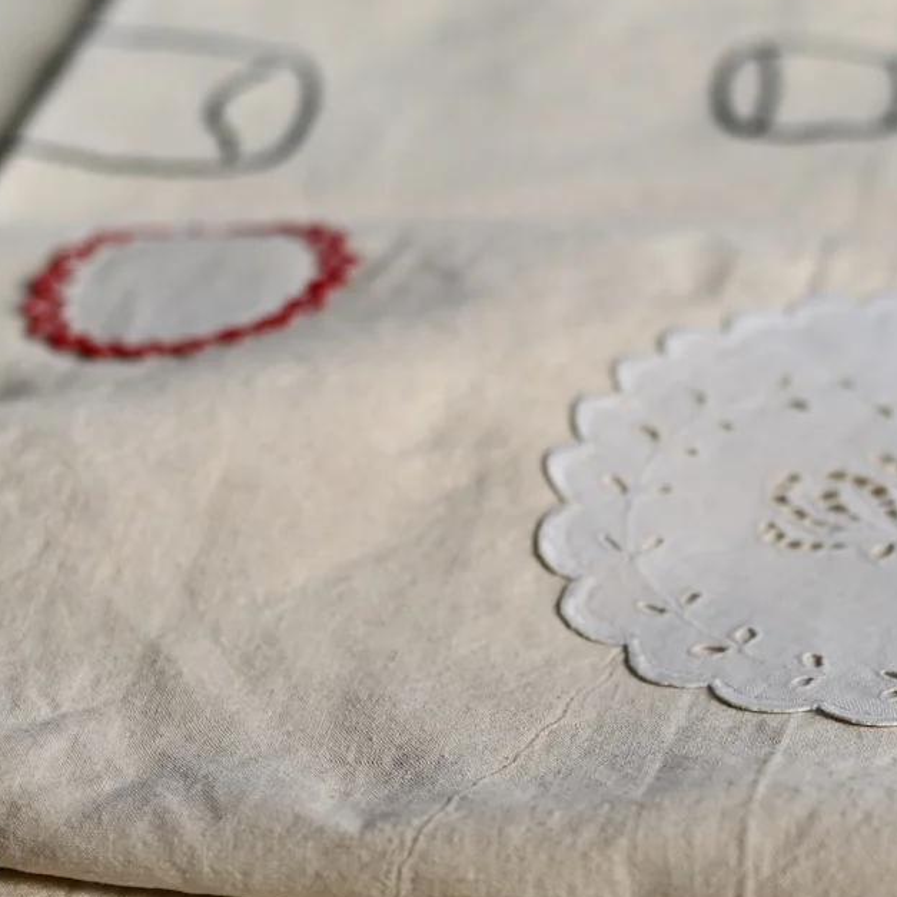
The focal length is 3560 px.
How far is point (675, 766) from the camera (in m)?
0.595
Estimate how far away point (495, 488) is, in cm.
66.3
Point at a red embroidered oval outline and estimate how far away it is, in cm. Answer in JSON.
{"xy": [115, 238], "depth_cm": 75.3}
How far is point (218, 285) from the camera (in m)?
0.727
